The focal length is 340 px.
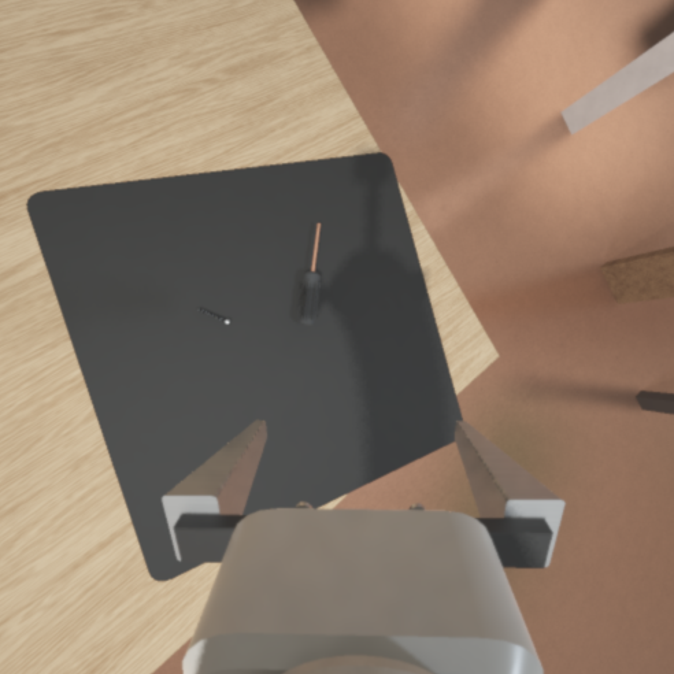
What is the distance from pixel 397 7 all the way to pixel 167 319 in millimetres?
1455

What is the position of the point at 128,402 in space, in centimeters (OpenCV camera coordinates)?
(-20.2, 6.3, 34.5)

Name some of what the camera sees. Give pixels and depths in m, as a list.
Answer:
- screwdriver (310, 291): 0.383 m

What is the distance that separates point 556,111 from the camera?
1.399 meters

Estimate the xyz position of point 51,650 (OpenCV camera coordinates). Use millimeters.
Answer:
(-254, 280, 322)

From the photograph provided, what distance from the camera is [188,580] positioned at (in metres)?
0.357

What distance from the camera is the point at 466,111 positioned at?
1255mm

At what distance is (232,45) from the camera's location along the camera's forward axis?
1.270 feet

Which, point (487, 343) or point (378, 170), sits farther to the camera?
point (487, 343)

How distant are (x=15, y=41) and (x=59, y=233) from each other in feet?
0.594

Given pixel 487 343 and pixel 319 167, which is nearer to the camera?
pixel 319 167

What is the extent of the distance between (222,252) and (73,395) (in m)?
0.195

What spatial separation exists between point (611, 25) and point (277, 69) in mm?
2092

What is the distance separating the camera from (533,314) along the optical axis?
1.320m

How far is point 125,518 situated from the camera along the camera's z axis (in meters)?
0.343

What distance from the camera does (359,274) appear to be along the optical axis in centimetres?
42.3

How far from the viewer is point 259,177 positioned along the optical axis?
390mm
